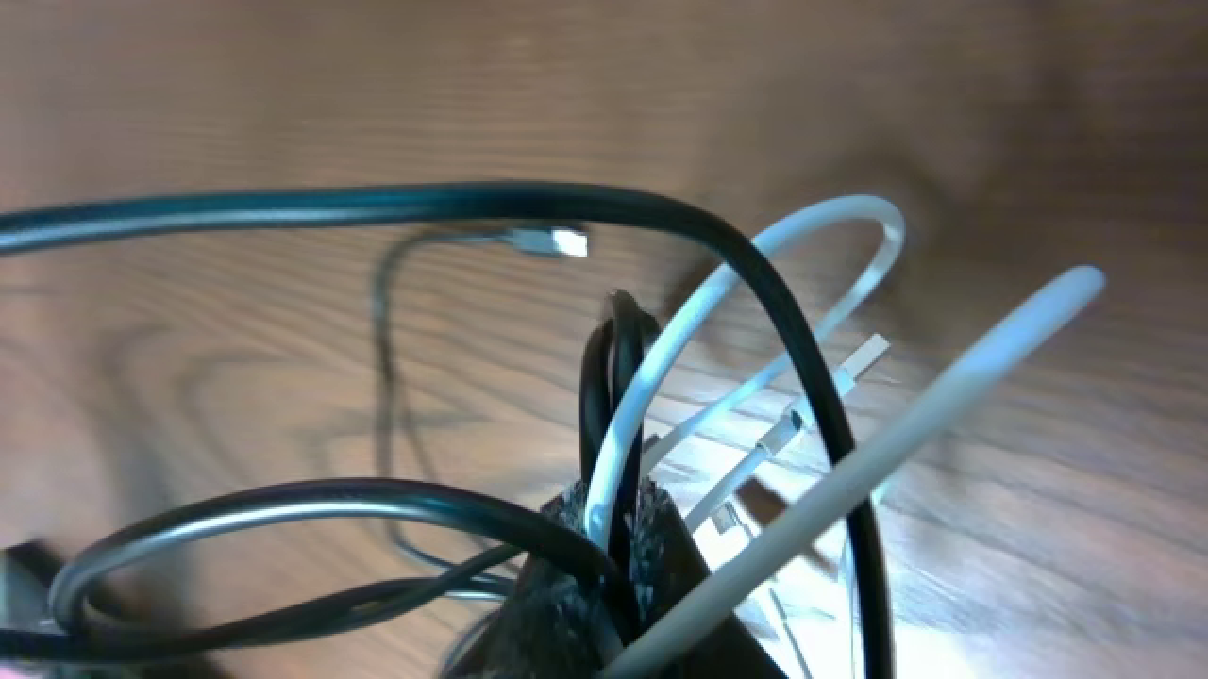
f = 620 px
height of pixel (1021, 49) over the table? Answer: About 0.0 inches
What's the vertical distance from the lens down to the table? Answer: About 6.4 inches
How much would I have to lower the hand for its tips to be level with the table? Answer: About 3.3 inches
